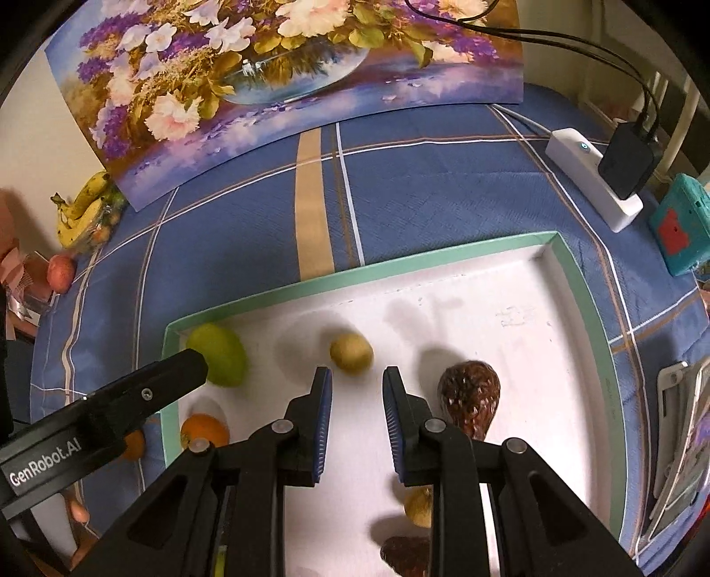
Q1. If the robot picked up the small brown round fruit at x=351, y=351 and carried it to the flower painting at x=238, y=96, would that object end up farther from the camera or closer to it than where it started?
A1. Farther

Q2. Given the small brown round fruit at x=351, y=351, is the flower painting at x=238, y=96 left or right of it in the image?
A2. Left

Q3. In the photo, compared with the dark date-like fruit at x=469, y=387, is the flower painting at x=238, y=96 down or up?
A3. Up

